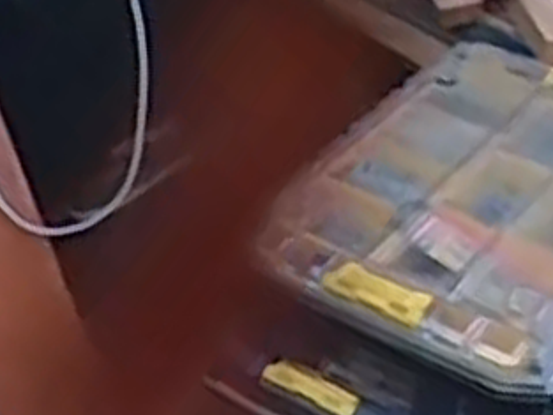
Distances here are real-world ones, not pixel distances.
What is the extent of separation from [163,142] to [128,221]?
0.326 ft

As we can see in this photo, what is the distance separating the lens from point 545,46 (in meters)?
1.338

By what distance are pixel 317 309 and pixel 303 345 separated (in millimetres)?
68

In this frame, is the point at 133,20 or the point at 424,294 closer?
the point at 424,294

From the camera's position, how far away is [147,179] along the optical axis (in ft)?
4.658

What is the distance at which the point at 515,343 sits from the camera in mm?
970

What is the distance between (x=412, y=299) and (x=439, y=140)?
0.889 feet

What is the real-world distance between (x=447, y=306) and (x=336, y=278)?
0.093 metres

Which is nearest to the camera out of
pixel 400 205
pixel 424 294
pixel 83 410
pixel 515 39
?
pixel 424 294

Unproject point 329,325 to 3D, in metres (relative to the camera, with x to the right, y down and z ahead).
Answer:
(0.044, 0.099, 1.062)

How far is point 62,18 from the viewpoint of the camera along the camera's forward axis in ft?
3.951

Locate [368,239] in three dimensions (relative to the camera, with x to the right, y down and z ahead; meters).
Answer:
(0.079, 0.027, 1.092)

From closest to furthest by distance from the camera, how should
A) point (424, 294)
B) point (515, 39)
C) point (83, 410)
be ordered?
point (424, 294) → point (83, 410) → point (515, 39)

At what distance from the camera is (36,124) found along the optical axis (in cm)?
128.4

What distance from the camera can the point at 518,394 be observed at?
37.99 inches

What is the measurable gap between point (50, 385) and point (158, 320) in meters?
0.232

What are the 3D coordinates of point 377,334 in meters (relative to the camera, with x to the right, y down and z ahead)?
(0.080, 0.101, 1.014)

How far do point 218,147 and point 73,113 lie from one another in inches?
7.96

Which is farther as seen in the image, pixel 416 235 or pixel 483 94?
pixel 483 94

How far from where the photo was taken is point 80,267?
1.435 metres

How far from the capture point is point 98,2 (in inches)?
46.80

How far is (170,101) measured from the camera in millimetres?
1386

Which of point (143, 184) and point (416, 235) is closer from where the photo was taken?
point (416, 235)
